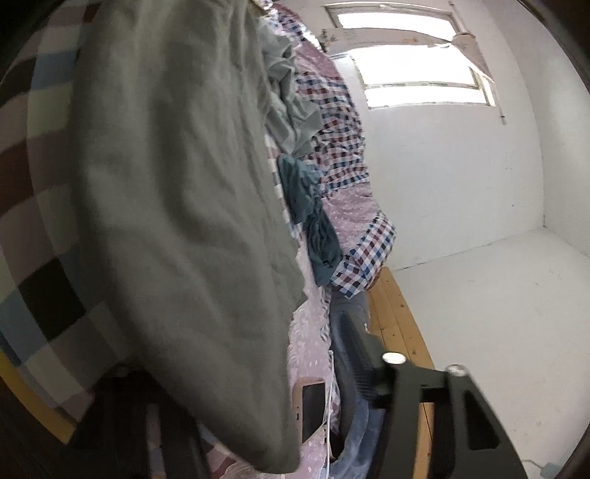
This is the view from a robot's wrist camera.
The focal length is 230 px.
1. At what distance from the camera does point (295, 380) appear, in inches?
8.4 inches.
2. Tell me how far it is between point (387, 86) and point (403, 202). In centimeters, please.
85.4 centimeters.
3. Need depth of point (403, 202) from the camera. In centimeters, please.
137.1 centimeters.
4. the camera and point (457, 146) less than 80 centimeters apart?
No.
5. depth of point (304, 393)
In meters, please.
0.226 meters.
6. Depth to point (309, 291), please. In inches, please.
18.8 inches.
